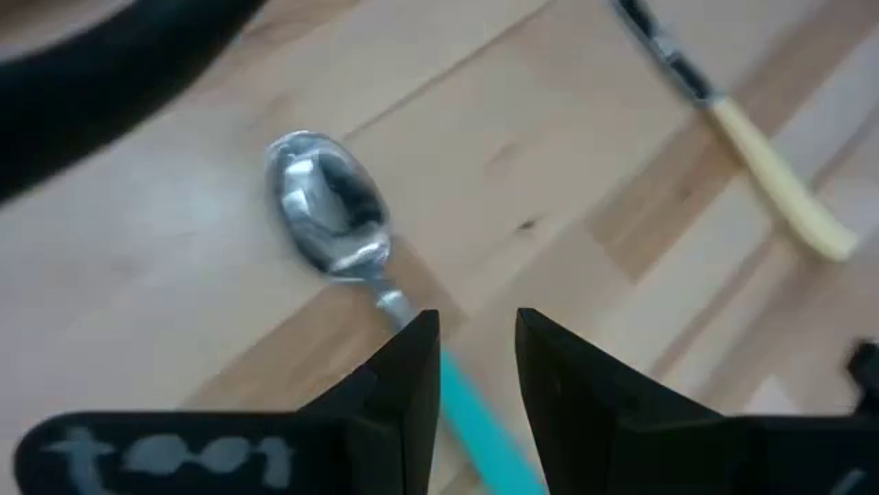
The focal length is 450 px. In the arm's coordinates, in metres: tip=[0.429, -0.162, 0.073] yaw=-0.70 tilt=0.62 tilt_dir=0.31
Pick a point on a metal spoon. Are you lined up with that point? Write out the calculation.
Metal spoon: at (324, 193)
Spot straight below the gripper: (401, 328)
Gap right in the image ~ -0.033 m
Gap up in the image ~ 0.050 m
Image right, in the arm's axes = (cos(yaw), sin(yaw)) = (cos(-0.70), sin(-0.70)) = (0.765, -0.644)
Image up, in the arm's axes = (-sin(yaw), cos(yaw)) = (0.644, 0.765)
Move = gap right * image right + gap up * image up = -0.033 * (0.765, -0.644) + 0.050 * (0.644, 0.765) = (0.007, 0.060) m
Target = tip + move = (0.429, -0.162) + (0.007, 0.060) = (0.436, -0.102) m
Distance to move = sqrt(0.007**2 + 0.060**2) = 0.060 m
Lined up (within 0.02 m)? 0.060 >= 0.02, so no
